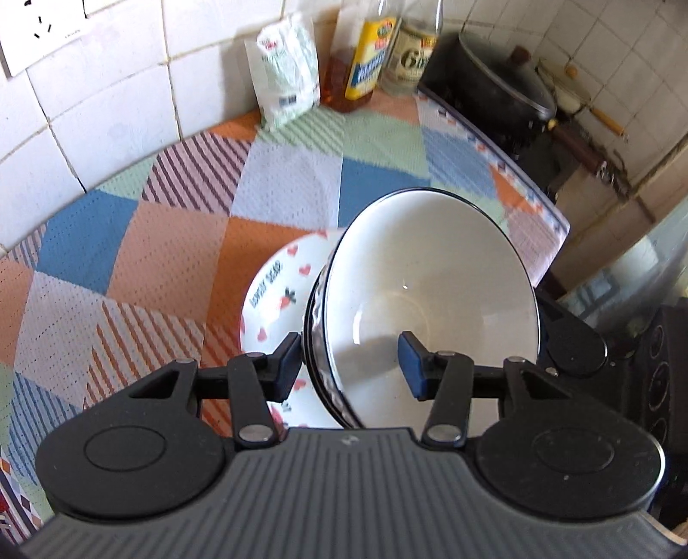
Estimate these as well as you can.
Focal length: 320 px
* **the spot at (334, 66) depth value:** 15.8 inches
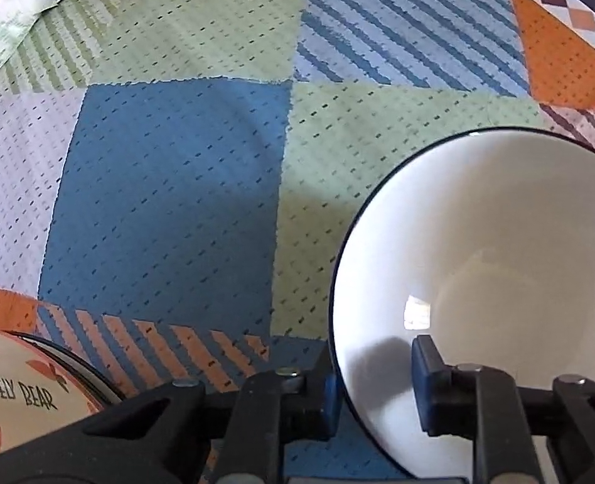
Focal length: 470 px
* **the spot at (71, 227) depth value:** 8.8 inches
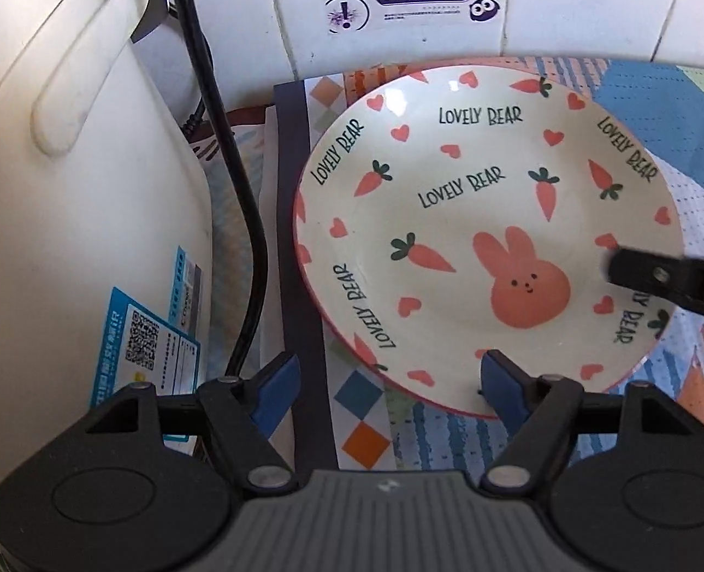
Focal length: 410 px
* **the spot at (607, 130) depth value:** 7.7 inches
